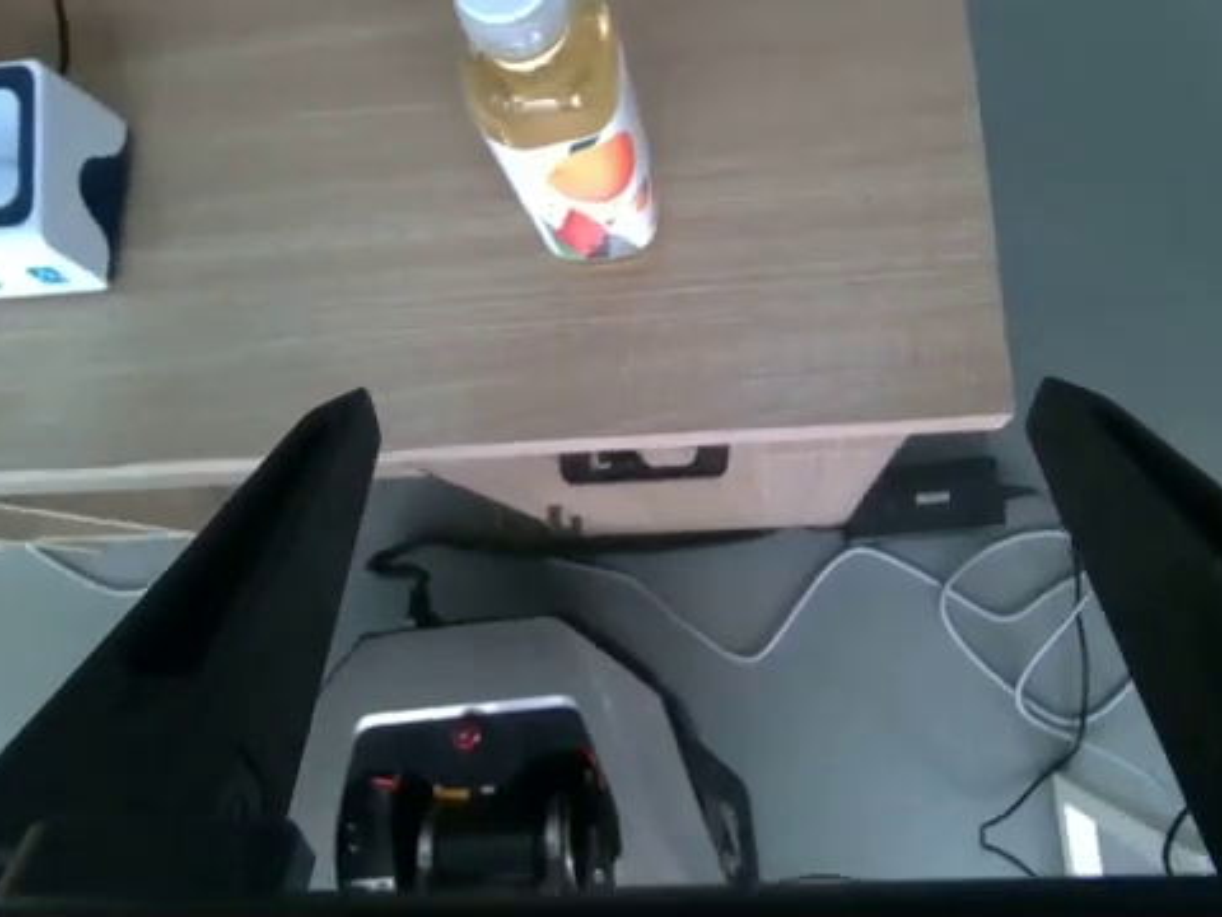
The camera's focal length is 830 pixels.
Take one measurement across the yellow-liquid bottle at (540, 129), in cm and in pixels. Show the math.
Physical size: about 6.1 cm
Edge pixels: (489, 143), (634, 104)
Size in the image = sqrt((634 - 489)^2 + (143 - 104)^2) = 150 px
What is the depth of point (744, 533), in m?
1.138
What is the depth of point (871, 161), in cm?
43.9
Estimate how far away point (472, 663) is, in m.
0.906
